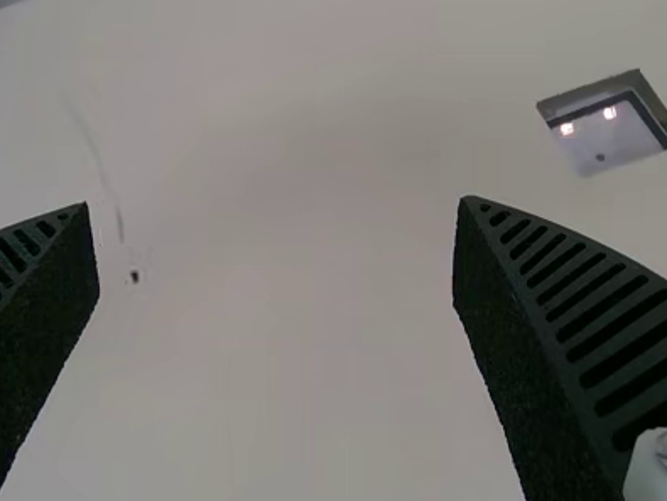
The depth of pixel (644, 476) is 2.7 inches.
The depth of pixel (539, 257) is 4.3 inches.
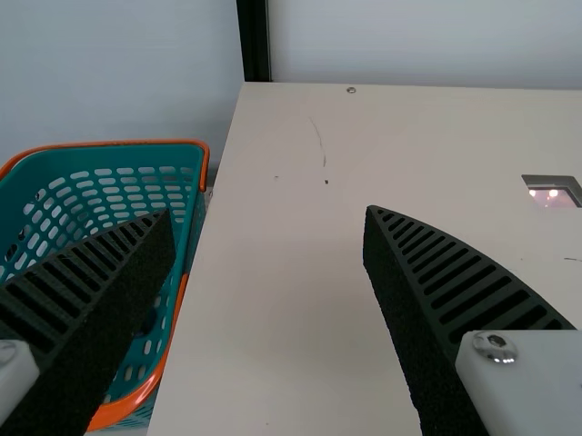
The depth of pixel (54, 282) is 3.4 inches.
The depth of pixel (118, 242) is 4.2 inches.
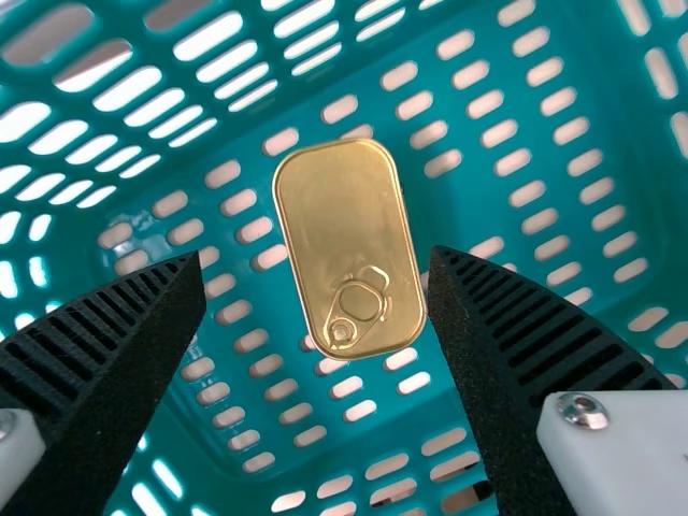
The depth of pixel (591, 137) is 9.1 inches.
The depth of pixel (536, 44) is 8.8 inches.
